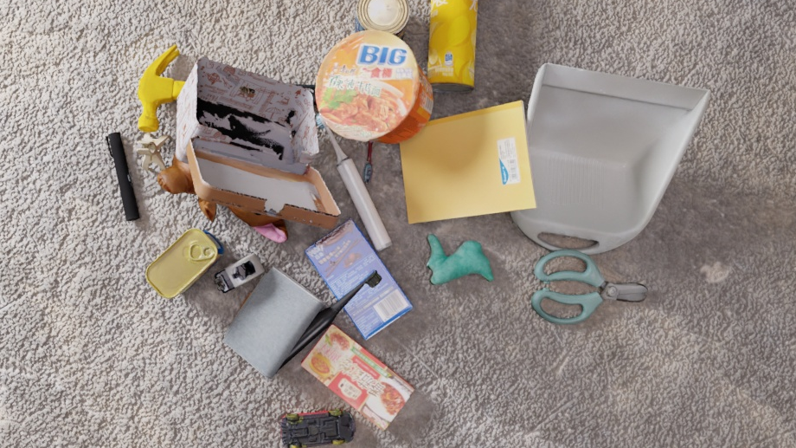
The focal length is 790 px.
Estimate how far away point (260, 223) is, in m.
1.051
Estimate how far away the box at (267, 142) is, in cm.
101.0
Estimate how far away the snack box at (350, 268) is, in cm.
114.7
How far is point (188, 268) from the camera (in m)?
1.091
